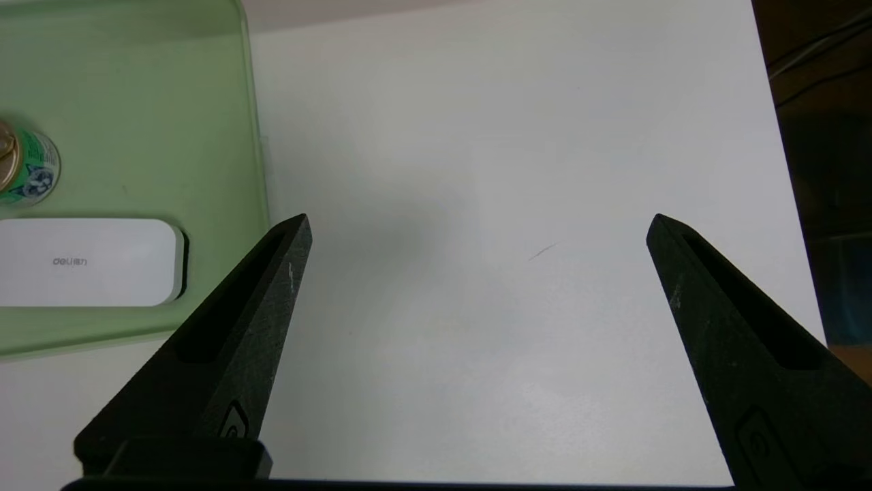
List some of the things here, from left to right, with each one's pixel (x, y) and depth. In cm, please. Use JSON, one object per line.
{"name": "green metal can", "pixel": [30, 161], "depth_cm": 31.0}
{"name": "green tray", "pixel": [147, 107], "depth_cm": 34.3}

